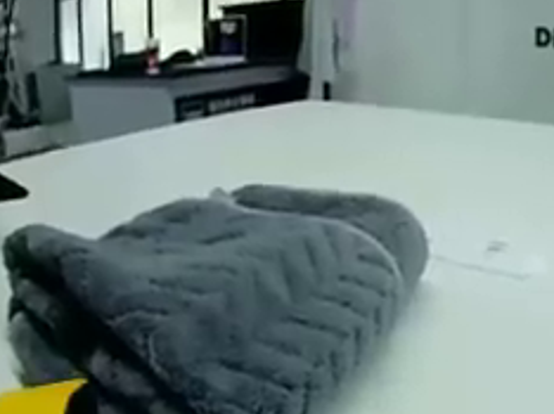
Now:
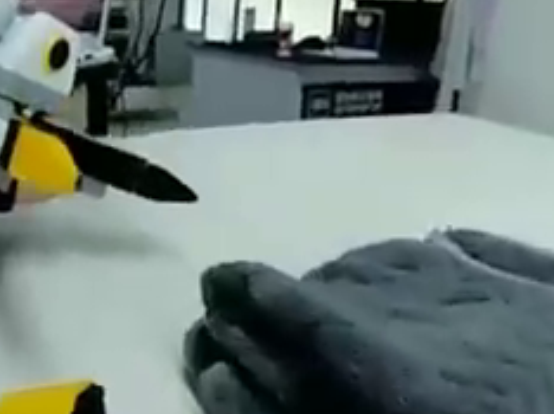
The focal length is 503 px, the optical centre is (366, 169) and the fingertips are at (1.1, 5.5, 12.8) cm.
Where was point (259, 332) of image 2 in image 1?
[39, 278]
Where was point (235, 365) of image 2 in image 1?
[25, 310]
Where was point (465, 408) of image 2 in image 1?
[161, 304]
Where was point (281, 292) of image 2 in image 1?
[44, 240]
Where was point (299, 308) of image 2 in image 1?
[52, 247]
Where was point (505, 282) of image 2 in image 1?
[261, 218]
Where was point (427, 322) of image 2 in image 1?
[171, 253]
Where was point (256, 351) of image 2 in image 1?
[36, 293]
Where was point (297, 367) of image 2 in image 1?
[61, 299]
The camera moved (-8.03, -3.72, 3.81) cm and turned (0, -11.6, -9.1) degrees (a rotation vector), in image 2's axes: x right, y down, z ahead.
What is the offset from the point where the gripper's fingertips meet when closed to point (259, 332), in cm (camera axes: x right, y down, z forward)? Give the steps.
Same point in image 1: (39, 278)
Lens distortion: large, but it has little effect on this depth
Without the rotation = (39, 278) rotated by (0, 11.6, 9.1) degrees = (157, 227)
Parallax in y = 227 − 332 = -105 px
Pixels from centre = 227 − 169 = 58 px
Depth = (focal length × move down − pixels from centre × move ahead) / parallax = (503 × (-3.72) − 58 × 3.81) / (-105) = (-1871.16 − 220.98) / (-105) = -2092.14 / (-105) = 19.9 cm
Right of the camera ≈ -4.5 cm
Down from the camera ≈ 6.8 cm
Offset = (right, down, depth) − fingertips = (-4.5, 6.8, 19.9) − (1.1, 5.5, 12.8) = (-5.6, 1.3, 7.1) cm
Between the fingers? no
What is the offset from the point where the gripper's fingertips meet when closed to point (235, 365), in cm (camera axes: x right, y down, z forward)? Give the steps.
Same point in image 1: (25, 310)
Lens distortion: large, but it has little effect on this depth
Without the rotation = (25, 310) rotated by (0, 11.6, 9.1) degrees = (142, 253)
Parallax in y = 253 − 365 = -112 px
Pixels from centre = 253 − 169 = 84 px
Depth = (focal length × move down − pixels from centre × move ahead) / parallax = (503 × (-3.72) − 84 × 3.81) / (-112) = (-1871.16 − 320.04) / (-112) = -2191.2 / (-112) = 19.6 cm
Right of the camera ≈ -5.5 cm
Down from the camera ≈ 8.3 cm
Offset = (right, down, depth) − fingertips = (-5.5, 8.3, 19.6) − (1.1, 5.5, 12.8) = (-6.6, 2.8, 6.8) cm
Between the fingers? no
